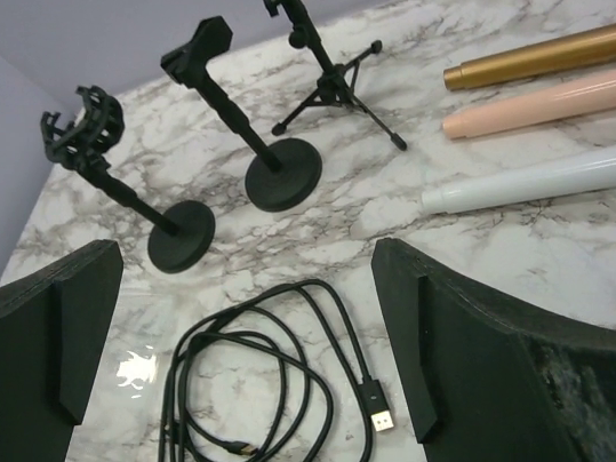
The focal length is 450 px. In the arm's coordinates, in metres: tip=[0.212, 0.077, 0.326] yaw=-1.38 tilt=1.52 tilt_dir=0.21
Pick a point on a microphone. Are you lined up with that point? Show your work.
Microphone: at (602, 90)
Going straight down, the gripper lands at: (441, 413)
Offset right in the image ~ 0.214 m
Offset up in the image ~ 0.246 m
Image right, in the arm's axes = (cos(yaw), sin(yaw)) = (cos(-1.38), sin(-1.38)) = (0.190, -0.982)
Image up, in the arm's axes = (-sin(yaw), cos(yaw)) = (0.982, 0.190)
Move = offset right * image right + offset up * image up = 0.214 * (0.190, -0.982) + 0.246 * (0.982, 0.190) = (0.282, -0.163) m
Target = tip + move = (0.212, 0.077) + (0.282, -0.163) = (0.494, -0.086) m
Length of the move = sqrt(0.282**2 + (-0.163)**2) = 0.326 m
Lined up (within 0.02 m)? 0.326 >= 0.02, so no
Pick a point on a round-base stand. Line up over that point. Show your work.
Round-base stand: at (276, 192)
Going straight down, the gripper lands at: (441, 413)
Offset right in the image ~ -0.140 m
Offset up in the image ~ 0.271 m
Image right, in the arm's axes = (cos(yaw), sin(yaw)) = (cos(-1.38), sin(-1.38)) = (0.190, -0.982)
Image up, in the arm's axes = (-sin(yaw), cos(yaw)) = (0.982, 0.190)
Move = offset right * image right + offset up * image up = -0.140 * (0.190, -0.982) + 0.271 * (0.982, 0.190) = (0.240, 0.189) m
Target = tip + move = (0.212, 0.077) + (0.240, 0.189) = (0.452, 0.266) m
Length of the move = sqrt(0.240**2 + 0.189**2) = 0.305 m
Lined up before moving (within 0.02 m)? 0.305 >= 0.02, so no
